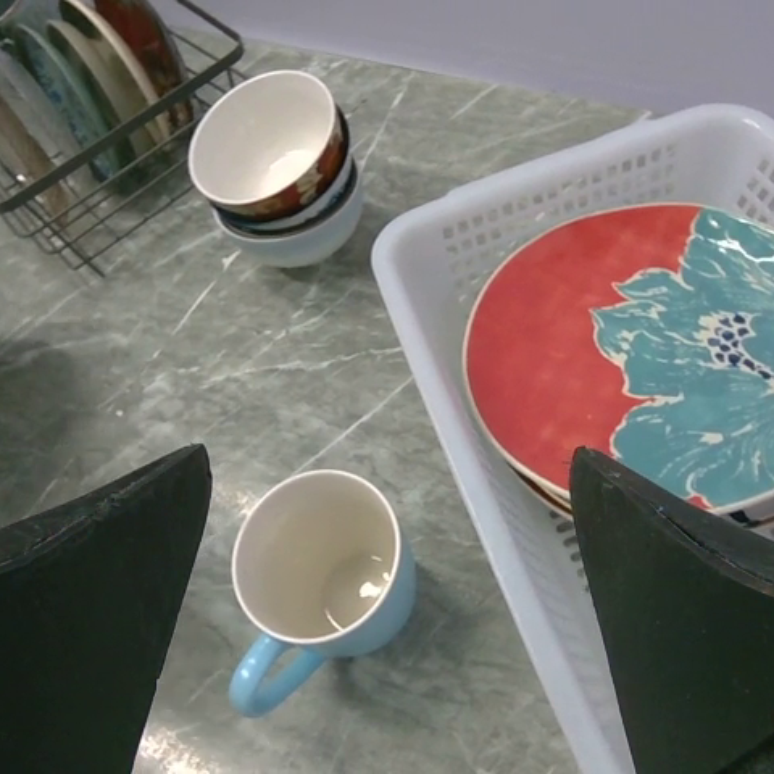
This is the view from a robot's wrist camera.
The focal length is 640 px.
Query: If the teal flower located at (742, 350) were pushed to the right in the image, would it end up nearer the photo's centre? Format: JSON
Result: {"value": "no"}
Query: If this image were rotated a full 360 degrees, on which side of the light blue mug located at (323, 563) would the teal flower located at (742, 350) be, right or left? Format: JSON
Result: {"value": "right"}
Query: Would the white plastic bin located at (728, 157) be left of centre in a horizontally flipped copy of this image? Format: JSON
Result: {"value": "yes"}
